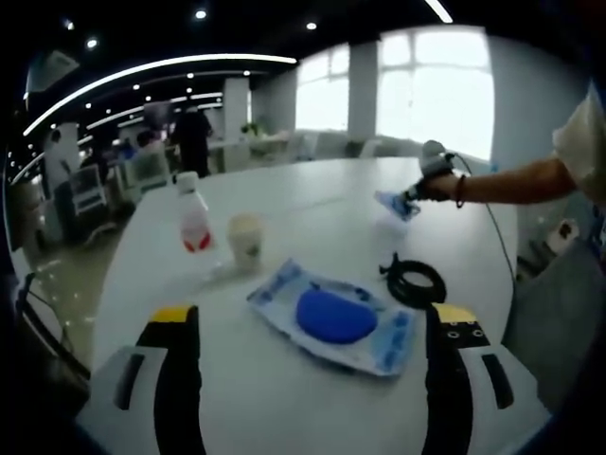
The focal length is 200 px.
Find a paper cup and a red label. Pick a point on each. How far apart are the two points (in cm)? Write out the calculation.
Paper cup: pixel (246, 243), depth ≈ 29.8 cm
Red label: pixel (193, 224), depth ≈ 24.9 cm
Offset in the image plane ≈ 7.2 cm
Depth offset = 29.8 - 24.9 = 4.9 cm
Distance = √(offset in the image plane² + depth offset²) = √(7.2² + 4.9²) = 8.7 cm
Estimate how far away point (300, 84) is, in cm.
384.6
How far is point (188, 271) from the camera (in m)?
0.31
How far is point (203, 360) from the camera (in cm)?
17.0
